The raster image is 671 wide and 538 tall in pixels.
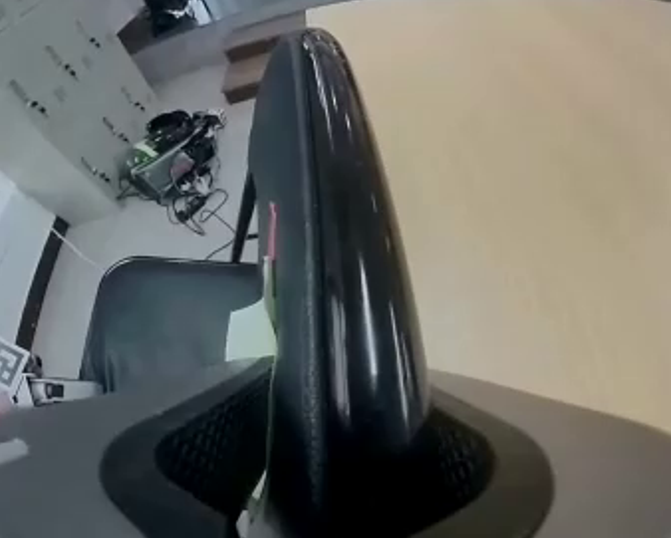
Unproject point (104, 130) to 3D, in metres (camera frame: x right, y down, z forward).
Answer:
(-1.141, -0.634, 1.141)

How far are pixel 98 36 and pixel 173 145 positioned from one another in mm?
849

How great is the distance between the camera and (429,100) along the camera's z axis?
202 mm

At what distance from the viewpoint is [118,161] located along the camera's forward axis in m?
1.249

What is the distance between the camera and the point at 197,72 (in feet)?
5.647

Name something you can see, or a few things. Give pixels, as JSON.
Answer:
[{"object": "backrest", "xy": [328, 255]}]

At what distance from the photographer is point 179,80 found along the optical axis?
5.643 ft

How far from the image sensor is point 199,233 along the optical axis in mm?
1150

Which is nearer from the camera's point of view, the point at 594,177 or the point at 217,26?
the point at 594,177

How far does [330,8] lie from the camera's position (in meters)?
0.302

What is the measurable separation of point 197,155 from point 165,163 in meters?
0.154

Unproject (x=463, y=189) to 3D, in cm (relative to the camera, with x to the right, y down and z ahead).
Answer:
(7.7, -4.5, 16.7)

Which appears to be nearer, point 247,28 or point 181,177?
point 181,177

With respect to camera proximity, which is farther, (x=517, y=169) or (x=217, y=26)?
(x=217, y=26)

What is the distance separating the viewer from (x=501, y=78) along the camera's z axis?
0.658 feet

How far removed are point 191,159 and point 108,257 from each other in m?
0.602

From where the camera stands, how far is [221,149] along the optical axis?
1.334 metres
